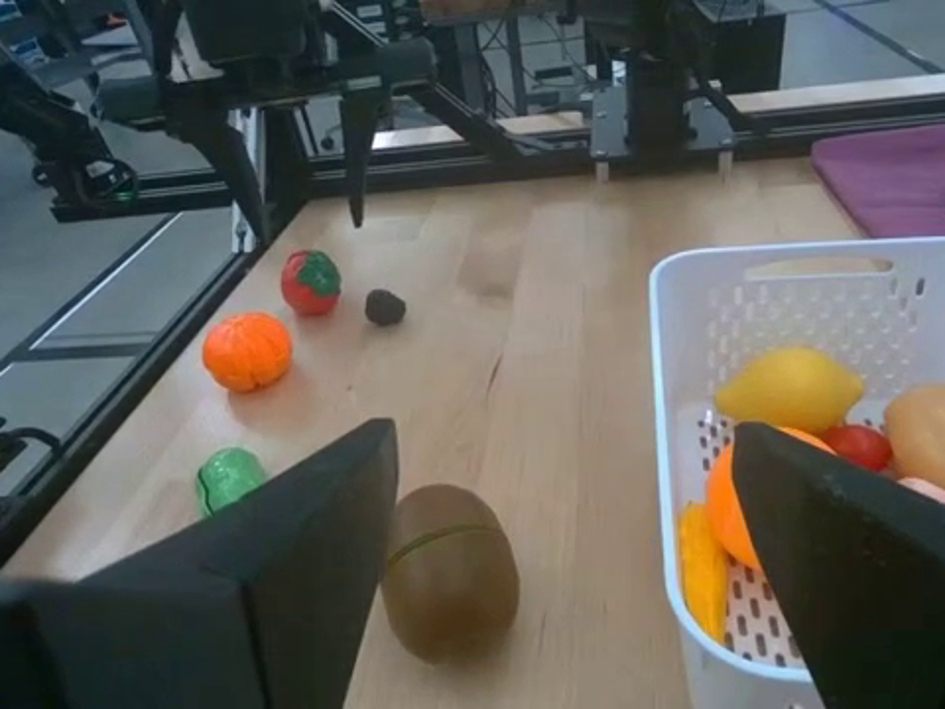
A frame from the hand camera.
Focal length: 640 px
Which side edge of the frame is the toy tomato seen at <310, 272> closest to: right or left? Answer: left
Is the toy tomato seen at <310, 272> inside a full-height crop that spans from the image's right edge to the gripper? Answer: no
